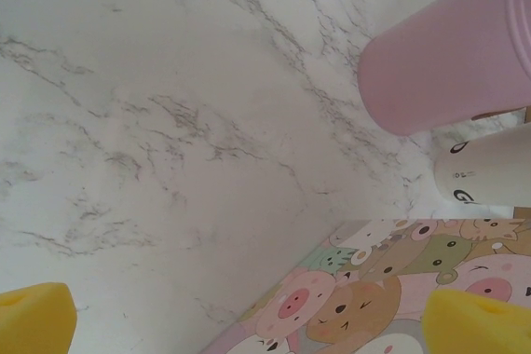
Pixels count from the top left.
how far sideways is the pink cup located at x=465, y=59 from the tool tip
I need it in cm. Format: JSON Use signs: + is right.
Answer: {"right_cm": 15.6}
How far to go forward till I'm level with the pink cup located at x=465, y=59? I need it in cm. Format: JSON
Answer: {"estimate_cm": 21.1}
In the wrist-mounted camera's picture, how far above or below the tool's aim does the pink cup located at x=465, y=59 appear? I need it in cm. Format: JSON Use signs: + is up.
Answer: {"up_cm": 3.0}
